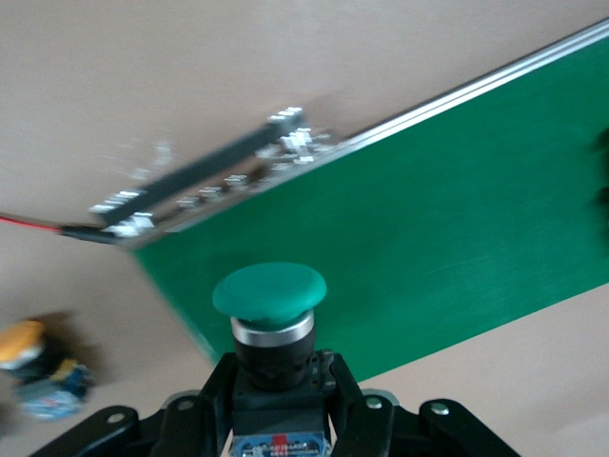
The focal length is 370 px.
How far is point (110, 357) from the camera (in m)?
0.308
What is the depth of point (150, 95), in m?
0.232
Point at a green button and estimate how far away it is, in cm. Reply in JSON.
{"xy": [267, 294], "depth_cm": 12.4}
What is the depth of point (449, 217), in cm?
20.5
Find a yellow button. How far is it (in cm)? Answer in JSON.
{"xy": [20, 337], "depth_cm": 27.0}
